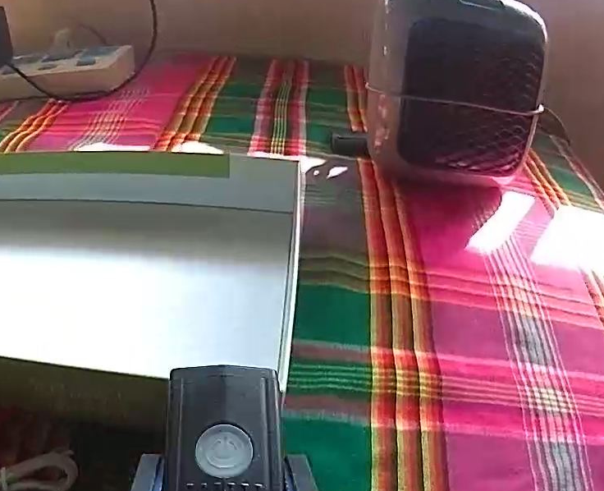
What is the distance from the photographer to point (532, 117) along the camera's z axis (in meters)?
0.305

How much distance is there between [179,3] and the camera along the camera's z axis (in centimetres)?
49.8

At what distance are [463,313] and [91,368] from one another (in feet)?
0.578

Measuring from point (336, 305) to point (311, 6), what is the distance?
1.269ft

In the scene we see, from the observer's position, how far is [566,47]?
49.4 cm

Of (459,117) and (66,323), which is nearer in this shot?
(66,323)

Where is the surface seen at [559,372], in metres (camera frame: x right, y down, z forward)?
(0.128, 0.055, 0.220)

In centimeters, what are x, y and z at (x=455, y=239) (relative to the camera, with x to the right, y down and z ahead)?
(9.1, -0.6, 29.2)

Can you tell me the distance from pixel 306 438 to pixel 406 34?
0.227 meters

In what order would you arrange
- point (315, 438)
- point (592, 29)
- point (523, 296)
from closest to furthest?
point (315, 438)
point (523, 296)
point (592, 29)

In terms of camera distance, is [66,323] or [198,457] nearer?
[198,457]

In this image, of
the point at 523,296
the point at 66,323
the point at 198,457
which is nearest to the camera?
the point at 198,457

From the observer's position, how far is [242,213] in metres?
0.280

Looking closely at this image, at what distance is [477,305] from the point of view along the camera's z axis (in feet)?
0.819

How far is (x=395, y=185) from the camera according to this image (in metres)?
0.333

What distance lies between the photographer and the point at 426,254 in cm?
27.6

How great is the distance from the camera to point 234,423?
106mm

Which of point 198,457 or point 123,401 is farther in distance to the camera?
point 123,401

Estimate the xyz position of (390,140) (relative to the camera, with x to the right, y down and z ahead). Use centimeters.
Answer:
(5.7, -6.7, 31.4)

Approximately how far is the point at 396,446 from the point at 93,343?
13.4 cm

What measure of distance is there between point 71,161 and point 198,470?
0.733 ft

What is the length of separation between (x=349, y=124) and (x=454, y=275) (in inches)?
7.39

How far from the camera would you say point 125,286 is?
23.0 cm
